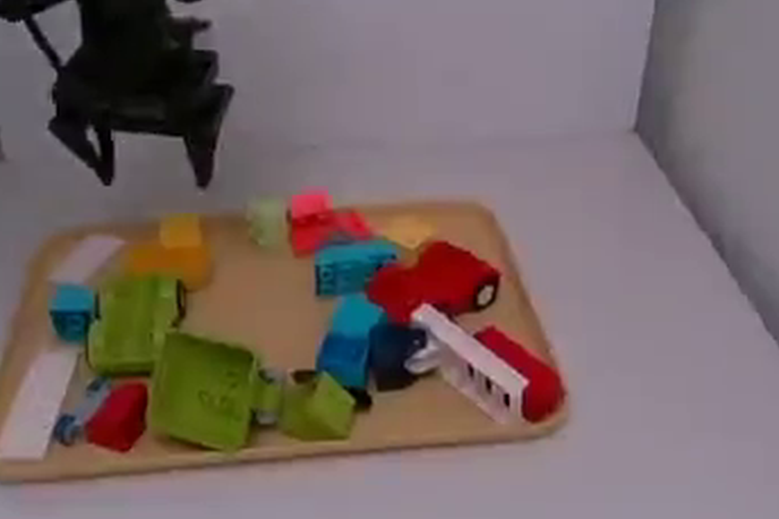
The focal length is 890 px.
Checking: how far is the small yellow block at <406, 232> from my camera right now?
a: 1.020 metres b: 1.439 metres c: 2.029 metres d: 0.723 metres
d: 0.723 metres
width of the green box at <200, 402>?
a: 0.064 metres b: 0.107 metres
a: 0.064 metres
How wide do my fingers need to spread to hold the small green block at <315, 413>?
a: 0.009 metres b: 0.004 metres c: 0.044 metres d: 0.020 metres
c: 0.044 metres
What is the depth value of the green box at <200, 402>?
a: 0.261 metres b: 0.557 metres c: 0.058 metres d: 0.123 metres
b: 0.557 metres
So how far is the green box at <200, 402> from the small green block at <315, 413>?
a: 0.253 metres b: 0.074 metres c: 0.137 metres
b: 0.074 metres
